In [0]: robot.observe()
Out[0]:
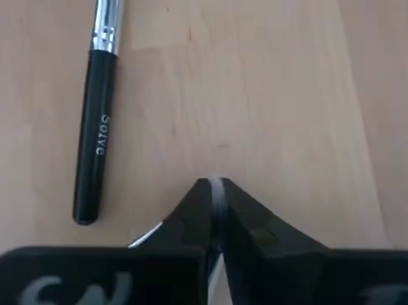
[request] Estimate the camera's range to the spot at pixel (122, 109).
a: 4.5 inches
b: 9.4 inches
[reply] a
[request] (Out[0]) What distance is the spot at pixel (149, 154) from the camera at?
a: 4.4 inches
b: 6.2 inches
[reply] a
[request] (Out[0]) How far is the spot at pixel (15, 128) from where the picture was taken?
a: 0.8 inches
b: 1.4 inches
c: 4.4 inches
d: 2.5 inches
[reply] c
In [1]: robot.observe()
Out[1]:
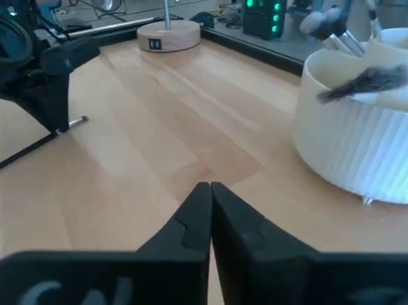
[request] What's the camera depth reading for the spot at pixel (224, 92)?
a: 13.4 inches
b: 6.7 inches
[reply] a
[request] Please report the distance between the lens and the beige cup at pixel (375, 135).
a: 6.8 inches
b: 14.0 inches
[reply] a
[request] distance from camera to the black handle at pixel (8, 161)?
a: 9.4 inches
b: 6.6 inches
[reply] a
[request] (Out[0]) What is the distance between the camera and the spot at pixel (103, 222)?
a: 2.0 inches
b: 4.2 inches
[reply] b
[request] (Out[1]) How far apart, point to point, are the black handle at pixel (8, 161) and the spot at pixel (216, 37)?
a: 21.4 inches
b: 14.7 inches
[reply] b
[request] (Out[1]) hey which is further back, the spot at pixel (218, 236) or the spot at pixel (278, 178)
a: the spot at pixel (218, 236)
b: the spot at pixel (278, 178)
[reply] b
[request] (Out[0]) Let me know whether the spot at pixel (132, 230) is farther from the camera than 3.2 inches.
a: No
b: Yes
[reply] b
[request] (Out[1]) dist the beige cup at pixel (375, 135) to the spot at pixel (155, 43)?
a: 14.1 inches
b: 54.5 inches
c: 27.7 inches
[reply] a
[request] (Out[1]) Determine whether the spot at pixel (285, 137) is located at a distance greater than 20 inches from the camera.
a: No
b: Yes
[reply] a
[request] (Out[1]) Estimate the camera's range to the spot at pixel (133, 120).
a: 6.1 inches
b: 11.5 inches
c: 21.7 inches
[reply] b
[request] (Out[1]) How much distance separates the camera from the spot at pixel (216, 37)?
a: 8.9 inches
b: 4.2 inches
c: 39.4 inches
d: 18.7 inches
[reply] d
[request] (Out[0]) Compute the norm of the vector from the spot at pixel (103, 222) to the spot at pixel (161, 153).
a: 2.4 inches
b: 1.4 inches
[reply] b
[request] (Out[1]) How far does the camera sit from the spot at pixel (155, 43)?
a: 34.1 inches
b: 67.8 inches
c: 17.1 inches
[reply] c
